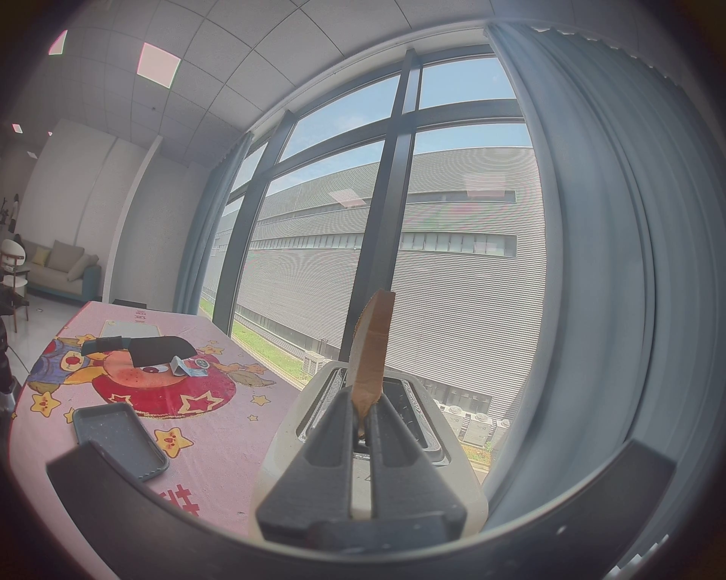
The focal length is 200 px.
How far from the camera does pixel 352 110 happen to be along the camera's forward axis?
1133mm

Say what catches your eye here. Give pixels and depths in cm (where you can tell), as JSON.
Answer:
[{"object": "toaster", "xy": [298, 446]}, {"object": "bread", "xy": [372, 351], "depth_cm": 9.0}]

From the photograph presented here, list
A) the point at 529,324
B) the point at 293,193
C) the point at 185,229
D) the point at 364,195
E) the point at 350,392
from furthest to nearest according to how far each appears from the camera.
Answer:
the point at 185,229 > the point at 293,193 > the point at 364,195 > the point at 529,324 > the point at 350,392

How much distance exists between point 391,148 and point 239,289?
1.537 m

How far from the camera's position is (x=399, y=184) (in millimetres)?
776

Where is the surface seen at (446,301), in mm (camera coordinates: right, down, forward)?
(273, 36, 608)

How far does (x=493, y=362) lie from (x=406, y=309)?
0.331m

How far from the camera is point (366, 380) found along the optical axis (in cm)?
8.2

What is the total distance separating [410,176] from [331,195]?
1.508 ft

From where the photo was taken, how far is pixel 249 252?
1515 mm

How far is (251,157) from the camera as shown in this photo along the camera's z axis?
2117mm

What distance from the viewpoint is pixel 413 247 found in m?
0.702

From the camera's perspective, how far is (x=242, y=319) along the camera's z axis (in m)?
1.384

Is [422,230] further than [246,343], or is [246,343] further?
[246,343]

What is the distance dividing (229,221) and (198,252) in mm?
507

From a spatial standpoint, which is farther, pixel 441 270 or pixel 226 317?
pixel 226 317

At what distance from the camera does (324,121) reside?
4.386 feet

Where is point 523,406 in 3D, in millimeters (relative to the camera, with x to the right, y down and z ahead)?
(350, 255, 310)
